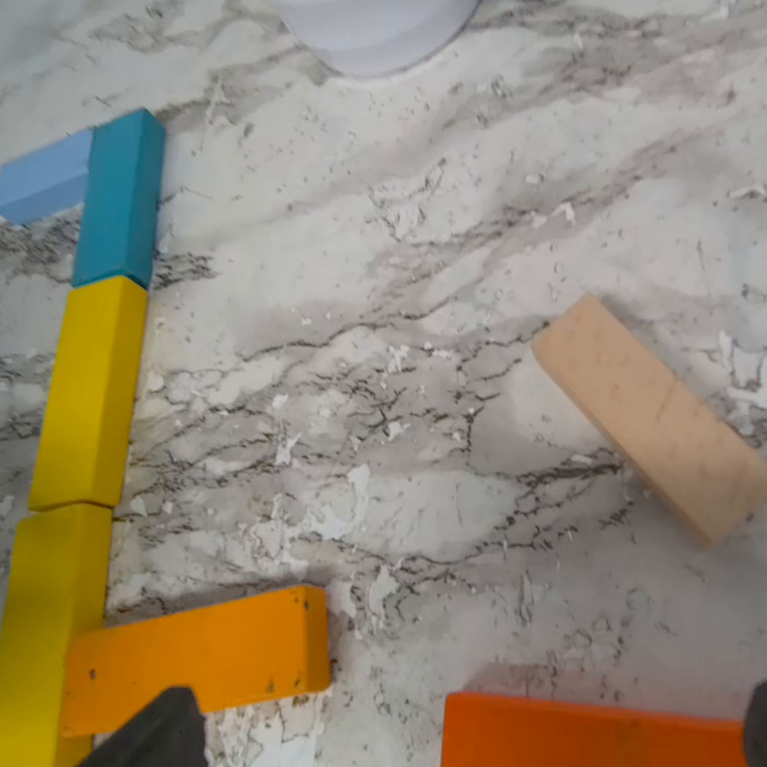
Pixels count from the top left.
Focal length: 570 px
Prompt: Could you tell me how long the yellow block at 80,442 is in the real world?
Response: 90 mm

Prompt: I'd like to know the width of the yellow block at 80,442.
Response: 34 mm

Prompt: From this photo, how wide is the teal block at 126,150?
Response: 33 mm

